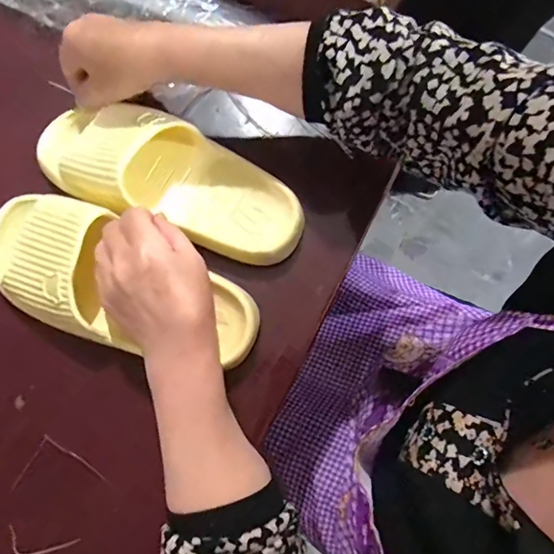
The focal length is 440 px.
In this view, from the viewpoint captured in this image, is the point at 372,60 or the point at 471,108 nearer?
the point at 471,108

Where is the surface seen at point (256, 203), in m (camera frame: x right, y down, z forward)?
(-0.019, -0.068, 0.405)

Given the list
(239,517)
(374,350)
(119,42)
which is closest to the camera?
(239,517)

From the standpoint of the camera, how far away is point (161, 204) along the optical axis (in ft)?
1.351

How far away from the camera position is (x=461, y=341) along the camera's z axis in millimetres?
342

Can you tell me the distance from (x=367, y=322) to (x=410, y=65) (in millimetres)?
382

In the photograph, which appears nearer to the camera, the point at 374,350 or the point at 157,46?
the point at 157,46

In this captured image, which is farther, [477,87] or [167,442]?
[167,442]

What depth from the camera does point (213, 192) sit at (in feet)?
1.347

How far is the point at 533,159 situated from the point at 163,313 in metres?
0.257

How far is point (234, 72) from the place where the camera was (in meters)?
0.349

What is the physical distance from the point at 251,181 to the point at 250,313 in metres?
0.128

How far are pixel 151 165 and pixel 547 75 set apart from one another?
33.0 cm

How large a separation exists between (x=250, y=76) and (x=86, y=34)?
13.0 cm

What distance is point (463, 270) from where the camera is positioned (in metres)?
1.243

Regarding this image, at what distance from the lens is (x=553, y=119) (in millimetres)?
249

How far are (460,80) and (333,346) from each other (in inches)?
16.35

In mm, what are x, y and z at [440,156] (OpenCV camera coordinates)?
(123, -91, 330)

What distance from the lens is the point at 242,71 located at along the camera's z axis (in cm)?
34.7

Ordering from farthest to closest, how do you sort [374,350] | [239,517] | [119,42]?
[374,350] → [119,42] → [239,517]

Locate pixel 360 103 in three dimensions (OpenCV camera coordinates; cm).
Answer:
(6.3, -13.0, 32.9)

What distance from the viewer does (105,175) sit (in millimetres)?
359

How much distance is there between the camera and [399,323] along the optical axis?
61.0 centimetres
